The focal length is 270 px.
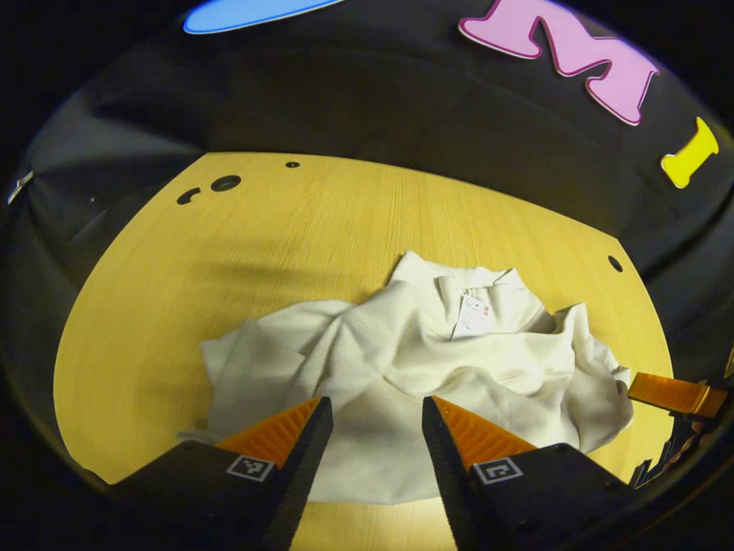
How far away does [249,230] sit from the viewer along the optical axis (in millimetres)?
330

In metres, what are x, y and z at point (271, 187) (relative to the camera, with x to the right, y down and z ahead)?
(-0.161, -0.170, 0.400)

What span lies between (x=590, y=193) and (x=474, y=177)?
0.939ft

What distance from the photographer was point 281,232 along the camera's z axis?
332 mm

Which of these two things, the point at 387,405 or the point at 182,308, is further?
the point at 182,308

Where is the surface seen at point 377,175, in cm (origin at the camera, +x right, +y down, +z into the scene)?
(1.7, -21.4, 45.8)

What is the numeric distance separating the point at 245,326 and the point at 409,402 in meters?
0.16

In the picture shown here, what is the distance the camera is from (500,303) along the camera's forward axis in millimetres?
282

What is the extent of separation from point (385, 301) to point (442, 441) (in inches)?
7.28

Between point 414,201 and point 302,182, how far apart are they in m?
0.19

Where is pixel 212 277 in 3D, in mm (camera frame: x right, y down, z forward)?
(-186, 0, 275)

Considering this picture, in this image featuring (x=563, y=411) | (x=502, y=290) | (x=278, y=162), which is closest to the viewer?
(x=563, y=411)

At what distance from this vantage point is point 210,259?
0.956ft

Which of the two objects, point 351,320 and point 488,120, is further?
point 488,120

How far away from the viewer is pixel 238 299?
260 mm

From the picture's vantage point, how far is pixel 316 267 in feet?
0.98

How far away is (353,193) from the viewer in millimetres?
407

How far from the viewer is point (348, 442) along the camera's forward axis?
0.16 meters

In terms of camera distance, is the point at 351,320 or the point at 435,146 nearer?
the point at 351,320

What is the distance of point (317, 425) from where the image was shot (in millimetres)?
101

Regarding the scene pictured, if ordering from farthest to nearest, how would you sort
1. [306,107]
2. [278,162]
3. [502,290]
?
1. [278,162]
2. [306,107]
3. [502,290]

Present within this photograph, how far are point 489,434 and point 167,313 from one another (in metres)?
0.33

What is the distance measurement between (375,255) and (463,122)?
305mm
